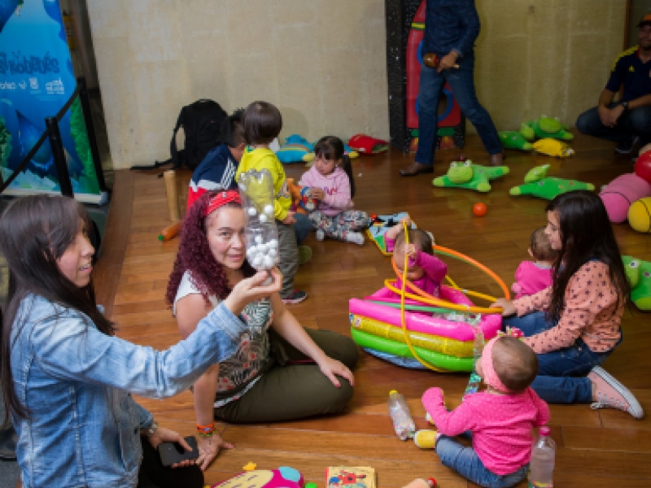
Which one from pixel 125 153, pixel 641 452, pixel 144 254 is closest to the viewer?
pixel 641 452

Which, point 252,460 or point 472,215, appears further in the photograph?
point 472,215

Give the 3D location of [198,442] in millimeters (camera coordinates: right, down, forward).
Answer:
(-482, 754, 2441)

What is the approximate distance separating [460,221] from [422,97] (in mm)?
1445

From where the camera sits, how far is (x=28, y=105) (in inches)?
196

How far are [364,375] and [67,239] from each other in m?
1.70

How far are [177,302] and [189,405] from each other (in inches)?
27.1

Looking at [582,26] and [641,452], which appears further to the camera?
[582,26]

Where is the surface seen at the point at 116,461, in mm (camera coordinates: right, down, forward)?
(-563, 587, 1730)

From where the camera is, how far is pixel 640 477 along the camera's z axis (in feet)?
7.30

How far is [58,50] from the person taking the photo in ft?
15.9

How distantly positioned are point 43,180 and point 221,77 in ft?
6.55

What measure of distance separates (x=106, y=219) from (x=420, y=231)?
295 cm

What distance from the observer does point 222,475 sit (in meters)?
2.35

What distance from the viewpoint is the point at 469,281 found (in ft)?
12.2

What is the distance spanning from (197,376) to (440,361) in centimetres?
152

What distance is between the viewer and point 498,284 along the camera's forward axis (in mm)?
3705

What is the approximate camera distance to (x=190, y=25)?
238 inches

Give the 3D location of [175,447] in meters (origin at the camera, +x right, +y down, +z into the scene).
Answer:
(-0.48, 0.66, 2.07)

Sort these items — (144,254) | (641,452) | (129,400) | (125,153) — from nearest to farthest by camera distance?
(129,400), (641,452), (144,254), (125,153)

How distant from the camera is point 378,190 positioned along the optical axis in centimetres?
529

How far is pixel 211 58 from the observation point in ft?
20.2

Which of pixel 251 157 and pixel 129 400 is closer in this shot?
pixel 129 400
